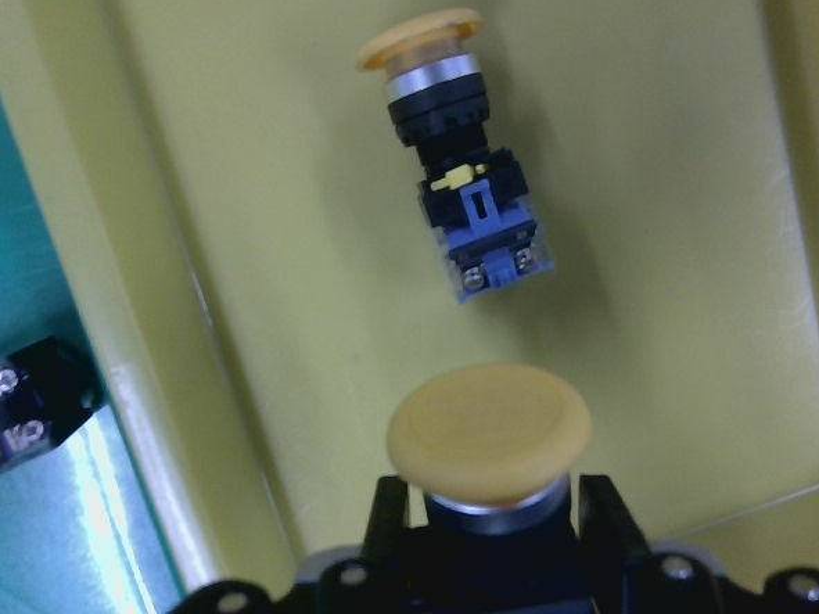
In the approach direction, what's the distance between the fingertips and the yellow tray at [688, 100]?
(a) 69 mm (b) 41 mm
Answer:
a
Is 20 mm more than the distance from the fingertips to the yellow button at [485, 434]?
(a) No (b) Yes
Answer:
a
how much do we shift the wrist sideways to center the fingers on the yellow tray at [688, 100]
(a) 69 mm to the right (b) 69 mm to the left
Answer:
a
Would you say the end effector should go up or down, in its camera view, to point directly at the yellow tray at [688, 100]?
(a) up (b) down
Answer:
a
